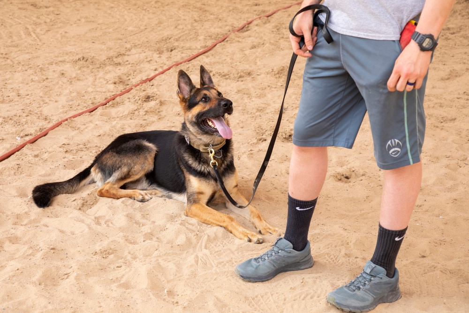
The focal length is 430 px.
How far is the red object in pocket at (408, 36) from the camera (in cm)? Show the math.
Edges: (413, 20), (401, 49)
Physical span ~ 14.7 cm
Apparent span = sqrt((413 - 401)**2 + (49 - 20)**2) = 31 px
Distance from the camera = focal length * physical span / apparent span = 430 * 14.7 / 31 = 203.9 cm
